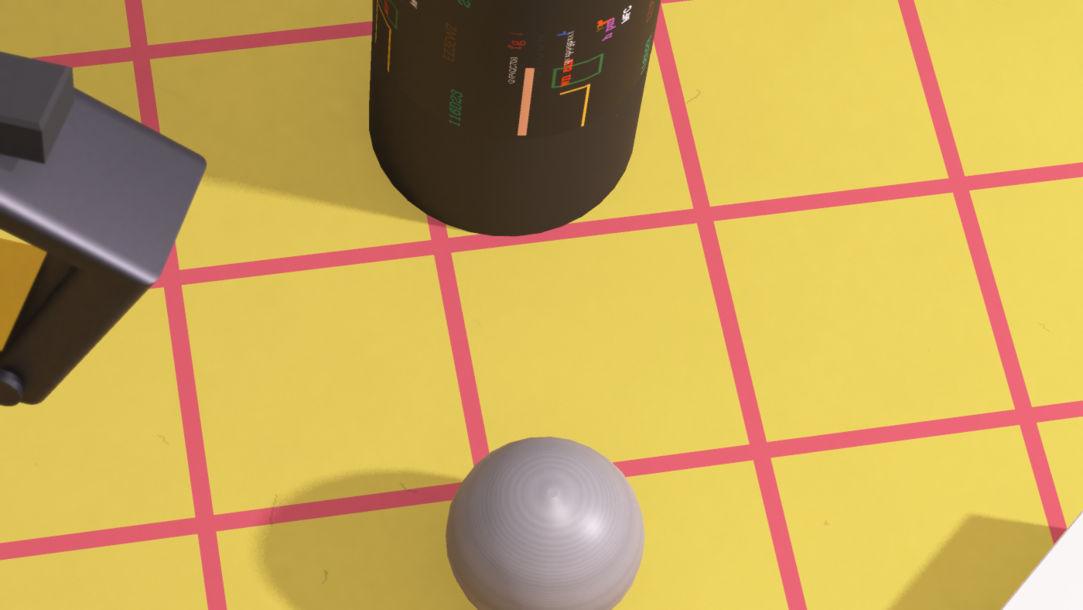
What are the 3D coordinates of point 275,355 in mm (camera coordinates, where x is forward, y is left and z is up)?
(633, 57, -11)

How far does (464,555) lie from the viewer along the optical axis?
58.3 cm

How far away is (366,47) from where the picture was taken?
26.50 inches

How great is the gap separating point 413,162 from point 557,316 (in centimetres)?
4.5

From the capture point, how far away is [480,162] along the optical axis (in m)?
0.63

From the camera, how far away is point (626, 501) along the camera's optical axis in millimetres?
586

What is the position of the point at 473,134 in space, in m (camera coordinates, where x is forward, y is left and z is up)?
(0.617, 0.014, 0.035)

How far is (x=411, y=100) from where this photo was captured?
24.40 inches

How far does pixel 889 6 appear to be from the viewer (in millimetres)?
689

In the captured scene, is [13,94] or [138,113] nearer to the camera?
[13,94]

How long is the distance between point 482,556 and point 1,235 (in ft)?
0.45

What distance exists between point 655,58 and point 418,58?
89 millimetres

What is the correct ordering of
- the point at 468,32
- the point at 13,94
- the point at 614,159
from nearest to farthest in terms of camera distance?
the point at 13,94 → the point at 468,32 → the point at 614,159

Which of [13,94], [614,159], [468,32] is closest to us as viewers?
[13,94]

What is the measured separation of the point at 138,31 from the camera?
67.1cm

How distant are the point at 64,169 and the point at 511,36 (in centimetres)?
27.8

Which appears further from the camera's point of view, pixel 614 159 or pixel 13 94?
pixel 614 159

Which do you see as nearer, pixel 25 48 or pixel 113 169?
pixel 113 169

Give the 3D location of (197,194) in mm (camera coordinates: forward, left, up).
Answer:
(651, 75, 24)

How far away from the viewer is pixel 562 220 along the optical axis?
25.64 inches

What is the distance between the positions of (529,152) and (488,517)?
8.5 cm

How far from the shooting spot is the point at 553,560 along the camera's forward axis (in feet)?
1.89

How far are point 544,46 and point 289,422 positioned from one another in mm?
100
